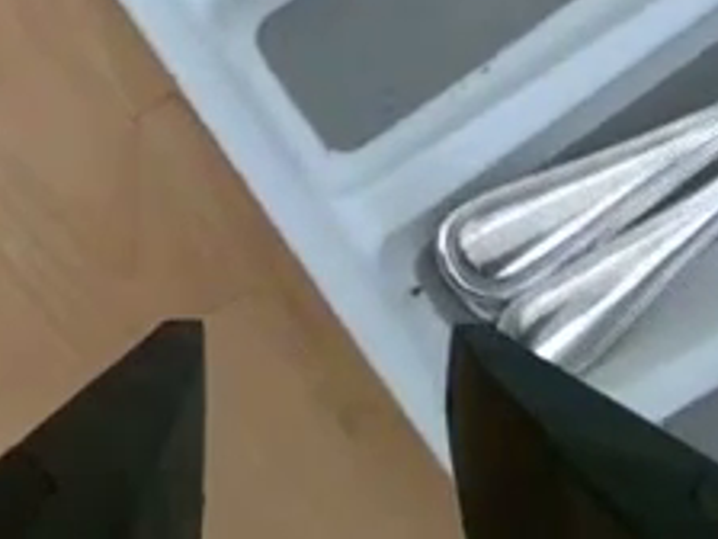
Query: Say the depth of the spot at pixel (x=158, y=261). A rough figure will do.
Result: It's roughly 22 cm from the lens.
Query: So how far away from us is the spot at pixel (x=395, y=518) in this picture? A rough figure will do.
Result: I'd estimate 23 cm.
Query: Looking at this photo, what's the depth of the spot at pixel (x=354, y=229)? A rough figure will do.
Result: The camera is 21 cm from the spot at pixel (x=354, y=229).
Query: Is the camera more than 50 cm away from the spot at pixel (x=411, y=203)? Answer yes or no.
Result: No.
